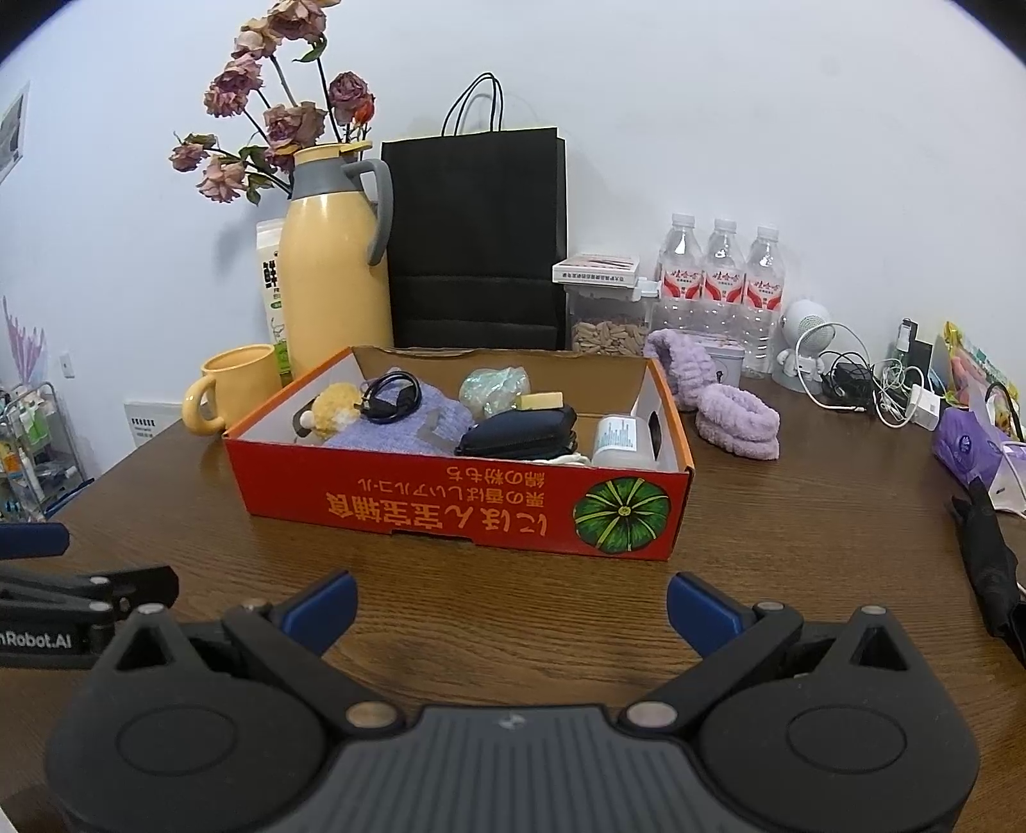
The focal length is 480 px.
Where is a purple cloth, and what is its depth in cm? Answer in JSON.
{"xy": [398, 427], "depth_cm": 35.9}
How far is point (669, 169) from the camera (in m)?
0.561
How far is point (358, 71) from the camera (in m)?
0.552
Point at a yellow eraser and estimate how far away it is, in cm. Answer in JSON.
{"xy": [542, 402], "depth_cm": 34.0}
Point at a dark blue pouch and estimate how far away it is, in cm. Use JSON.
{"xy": [523, 436], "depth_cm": 29.5}
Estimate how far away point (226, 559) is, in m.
0.298
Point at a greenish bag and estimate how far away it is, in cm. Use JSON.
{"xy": [494, 388], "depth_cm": 43.2}
